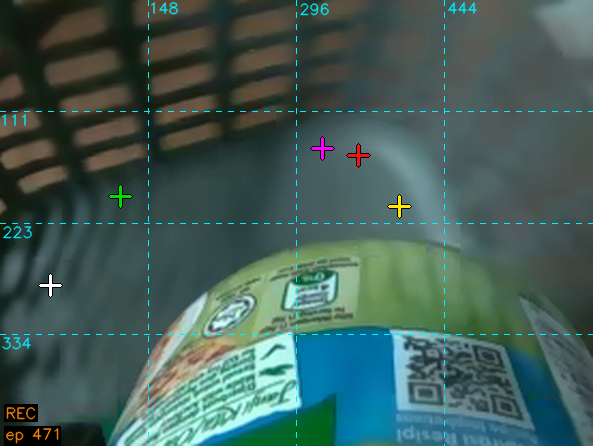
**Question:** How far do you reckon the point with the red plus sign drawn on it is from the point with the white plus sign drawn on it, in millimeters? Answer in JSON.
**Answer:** {"value_mm": 152}

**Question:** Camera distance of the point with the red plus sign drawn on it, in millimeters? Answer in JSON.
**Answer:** {"value_mm": 337}

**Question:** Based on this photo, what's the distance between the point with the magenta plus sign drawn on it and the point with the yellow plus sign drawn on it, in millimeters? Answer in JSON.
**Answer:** {"value_mm": 47}

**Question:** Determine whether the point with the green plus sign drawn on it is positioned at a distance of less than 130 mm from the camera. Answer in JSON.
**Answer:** {"value": false}

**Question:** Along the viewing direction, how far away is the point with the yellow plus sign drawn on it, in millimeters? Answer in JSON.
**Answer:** {"value_mm": 331}

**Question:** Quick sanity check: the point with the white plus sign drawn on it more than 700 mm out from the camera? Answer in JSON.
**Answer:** {"value": false}

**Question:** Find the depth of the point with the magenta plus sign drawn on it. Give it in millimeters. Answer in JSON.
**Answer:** {"value_mm": 340}

